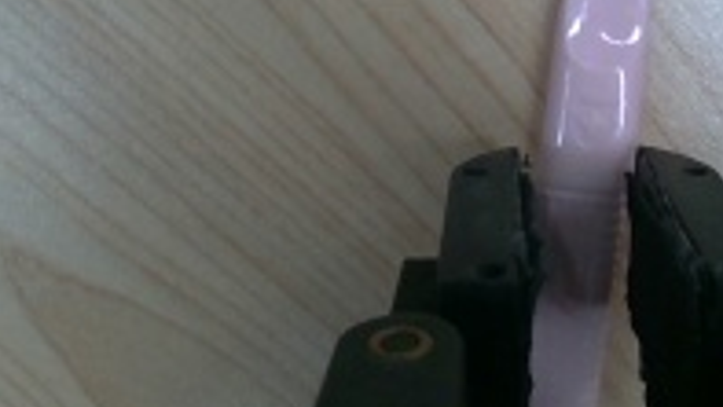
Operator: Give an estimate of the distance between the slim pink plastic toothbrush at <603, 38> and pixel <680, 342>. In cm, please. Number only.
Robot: 4.8
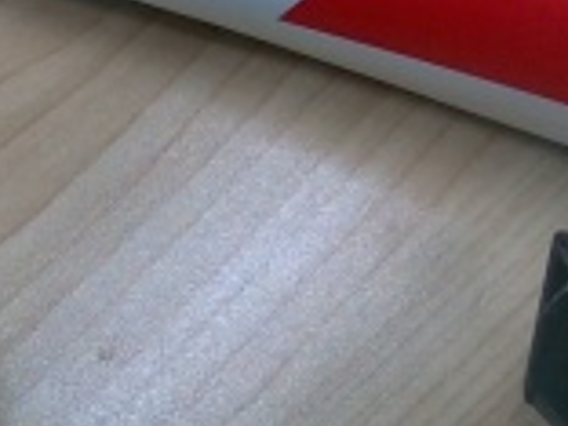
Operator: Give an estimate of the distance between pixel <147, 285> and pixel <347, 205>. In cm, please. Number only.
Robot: 3.4
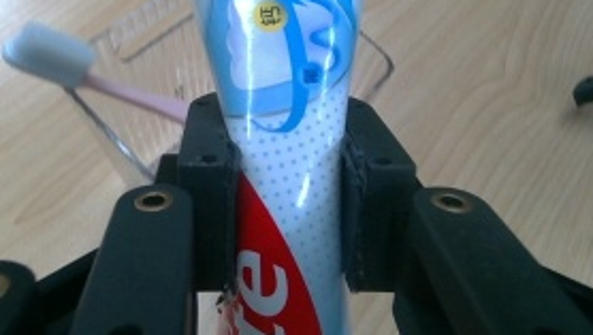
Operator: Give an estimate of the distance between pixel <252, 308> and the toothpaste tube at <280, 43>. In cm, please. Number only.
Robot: 5.1
